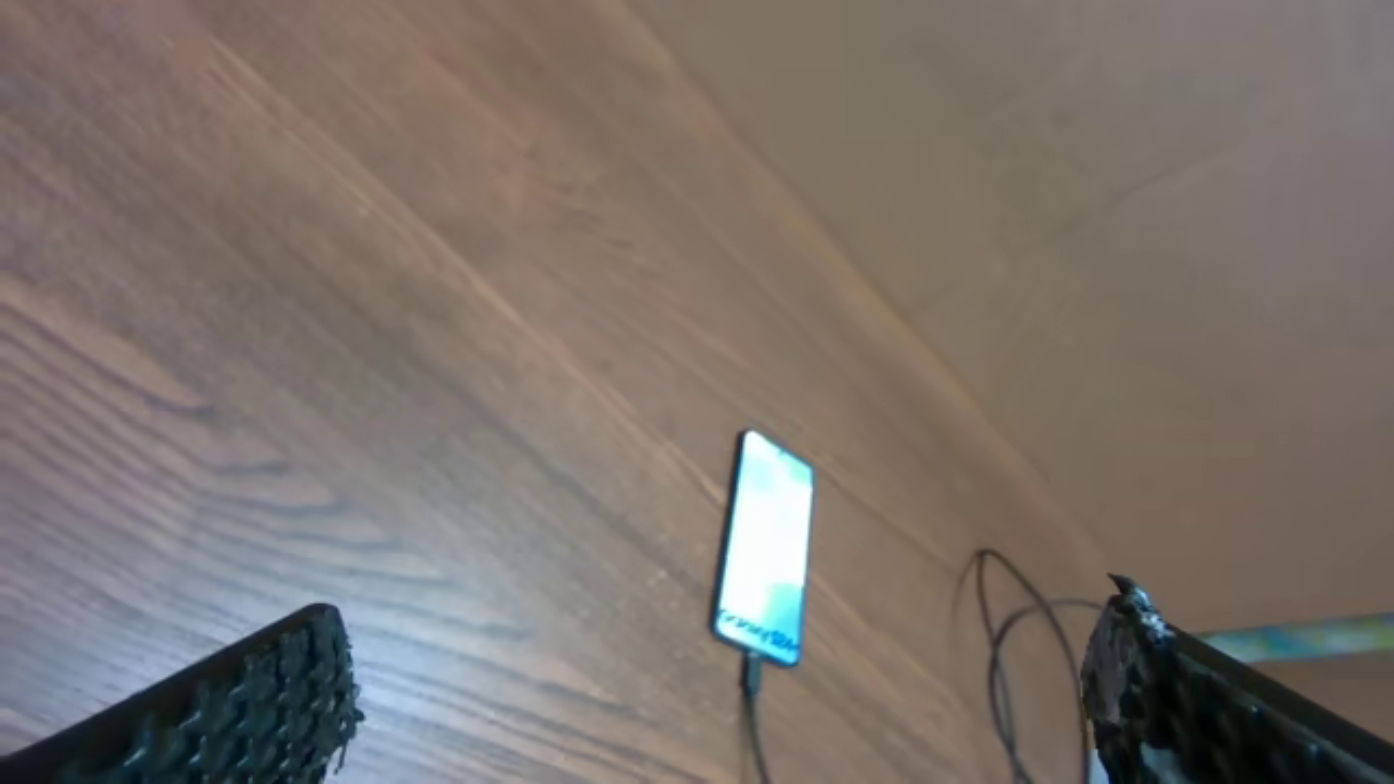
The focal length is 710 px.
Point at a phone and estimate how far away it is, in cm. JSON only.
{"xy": [756, 619], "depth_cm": 47.3}
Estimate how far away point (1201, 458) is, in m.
0.806
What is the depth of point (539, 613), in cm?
37.6
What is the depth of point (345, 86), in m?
0.418
